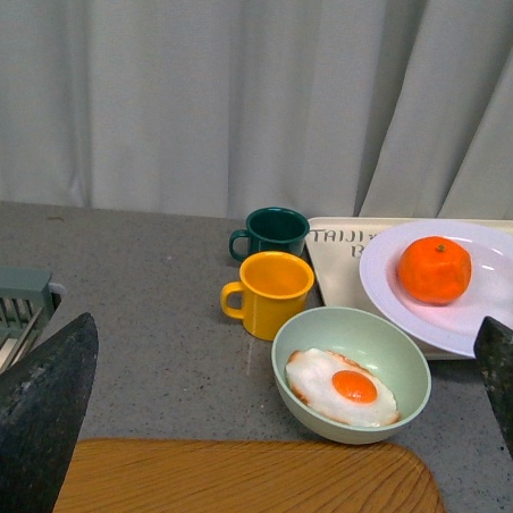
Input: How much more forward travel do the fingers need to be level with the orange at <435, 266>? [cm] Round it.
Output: 33
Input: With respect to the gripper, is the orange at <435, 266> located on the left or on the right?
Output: right
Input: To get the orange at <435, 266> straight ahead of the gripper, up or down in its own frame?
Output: down
